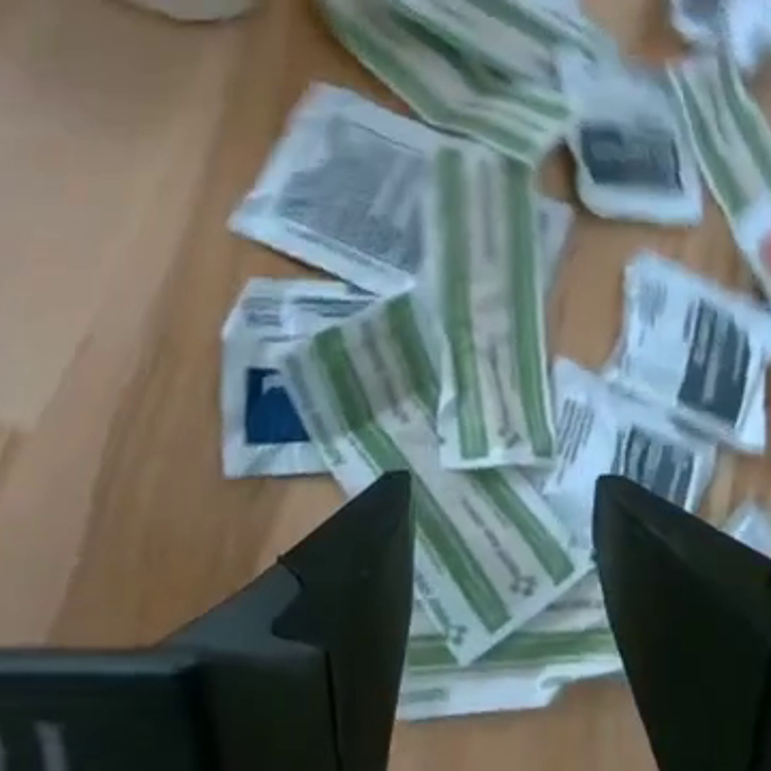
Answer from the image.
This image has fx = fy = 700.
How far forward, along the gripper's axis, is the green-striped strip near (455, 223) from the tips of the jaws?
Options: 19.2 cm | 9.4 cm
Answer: 9.4 cm
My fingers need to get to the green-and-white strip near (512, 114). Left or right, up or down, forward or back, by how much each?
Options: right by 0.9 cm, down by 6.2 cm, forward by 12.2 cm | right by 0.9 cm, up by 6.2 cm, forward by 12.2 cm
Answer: right by 0.9 cm, up by 6.2 cm, forward by 12.2 cm
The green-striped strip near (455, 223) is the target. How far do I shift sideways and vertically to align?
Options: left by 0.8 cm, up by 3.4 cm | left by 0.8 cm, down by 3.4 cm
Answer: left by 0.8 cm, up by 3.4 cm
